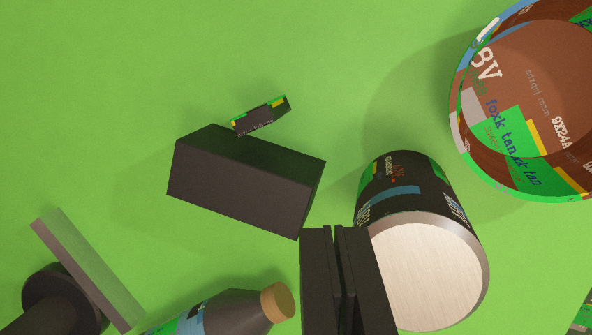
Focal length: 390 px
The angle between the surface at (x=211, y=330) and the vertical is 60 deg.
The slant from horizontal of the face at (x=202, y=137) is 90 deg.
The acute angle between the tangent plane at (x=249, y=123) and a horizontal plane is 0 deg.
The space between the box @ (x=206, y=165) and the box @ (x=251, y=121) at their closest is 12 mm.
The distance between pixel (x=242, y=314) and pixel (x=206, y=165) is 129 mm.
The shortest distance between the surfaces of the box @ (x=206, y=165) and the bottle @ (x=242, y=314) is 63 mm.
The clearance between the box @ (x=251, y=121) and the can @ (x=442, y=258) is 71 mm.
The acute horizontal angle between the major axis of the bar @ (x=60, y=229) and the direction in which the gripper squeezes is 55 deg.
